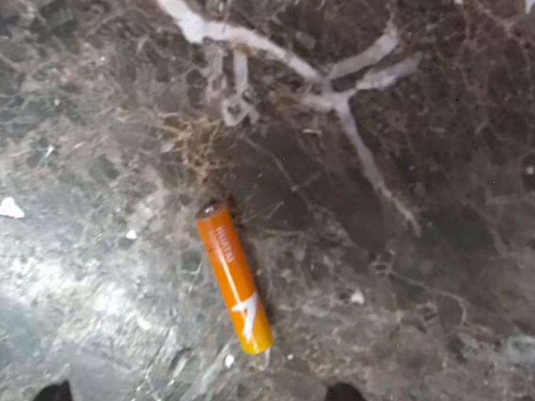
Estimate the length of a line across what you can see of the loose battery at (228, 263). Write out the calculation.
True size ~ 4.4 cm
Edge pixels: (209, 206), (260, 354)
Size in the image = sqrt((260 - 209)**2 + (354 - 206)**2) = 157 px
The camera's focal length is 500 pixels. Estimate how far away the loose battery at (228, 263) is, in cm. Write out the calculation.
Distance = focal length * true size / size in the image = 500 * 4.4 / 157 = 14.0 cm
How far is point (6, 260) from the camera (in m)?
0.157
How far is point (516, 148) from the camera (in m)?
0.146
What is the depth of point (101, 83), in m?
0.147
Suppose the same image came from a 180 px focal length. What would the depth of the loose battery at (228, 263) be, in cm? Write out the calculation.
Distance = focal length * true size / size in the image = 180 * 4.4 / 157 = 5.0 cm
